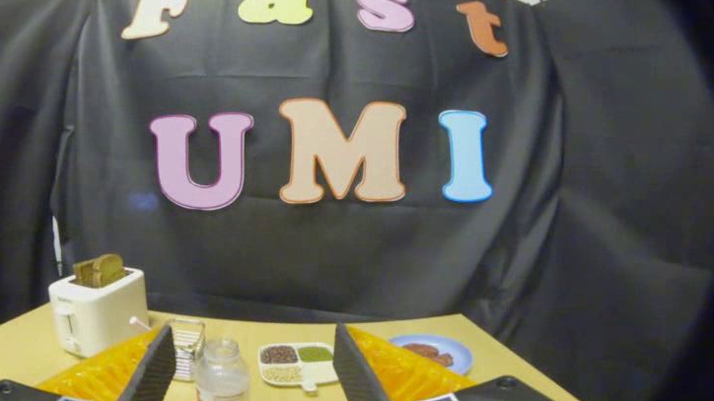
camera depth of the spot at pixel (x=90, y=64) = 68.1 cm
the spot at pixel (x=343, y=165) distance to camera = 83.2 cm
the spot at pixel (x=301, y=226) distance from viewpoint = 82.0 cm
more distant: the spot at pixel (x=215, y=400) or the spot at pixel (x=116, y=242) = the spot at pixel (x=116, y=242)
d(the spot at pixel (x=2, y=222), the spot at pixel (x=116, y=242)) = 37.6 cm
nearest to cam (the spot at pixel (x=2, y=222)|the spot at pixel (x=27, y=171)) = the spot at pixel (x=2, y=222)
